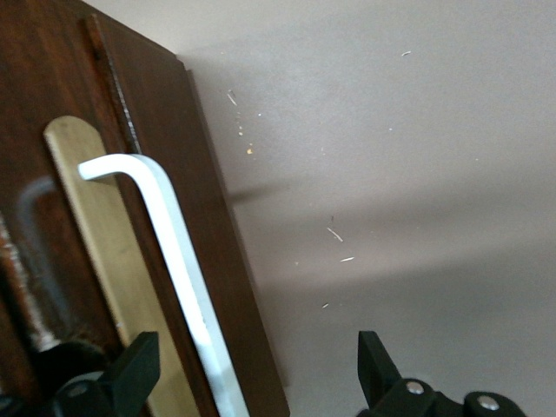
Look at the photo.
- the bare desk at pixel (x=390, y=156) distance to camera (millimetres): 265
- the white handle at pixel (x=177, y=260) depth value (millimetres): 140
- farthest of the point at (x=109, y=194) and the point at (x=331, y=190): point at (x=331, y=190)
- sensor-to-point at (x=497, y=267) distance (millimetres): 266
